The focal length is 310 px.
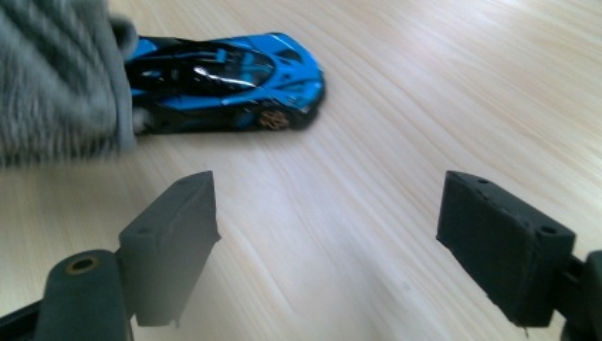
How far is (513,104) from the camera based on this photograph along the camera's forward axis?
0.661 feet

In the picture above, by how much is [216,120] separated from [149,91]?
42 millimetres

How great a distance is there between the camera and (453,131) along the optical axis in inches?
7.56

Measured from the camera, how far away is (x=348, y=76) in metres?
0.22

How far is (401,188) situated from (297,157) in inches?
2.46

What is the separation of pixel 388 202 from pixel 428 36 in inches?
5.87

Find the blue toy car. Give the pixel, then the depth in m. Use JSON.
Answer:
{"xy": [227, 81], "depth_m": 0.184}

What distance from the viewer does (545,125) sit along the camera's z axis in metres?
0.19

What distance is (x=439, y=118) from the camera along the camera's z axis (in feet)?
0.65

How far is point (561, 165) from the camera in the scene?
17.7 centimetres

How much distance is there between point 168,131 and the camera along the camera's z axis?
19.6 centimetres

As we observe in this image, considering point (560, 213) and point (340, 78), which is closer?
point (560, 213)

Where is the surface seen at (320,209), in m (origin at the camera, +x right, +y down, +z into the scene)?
(0.011, 0.022, 0.169)

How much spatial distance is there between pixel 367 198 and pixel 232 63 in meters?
0.11

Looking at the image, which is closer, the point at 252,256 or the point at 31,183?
the point at 252,256

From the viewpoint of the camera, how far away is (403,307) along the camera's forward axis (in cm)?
14.2

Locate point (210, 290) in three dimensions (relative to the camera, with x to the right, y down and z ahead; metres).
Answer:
(-0.043, 0.058, 0.149)
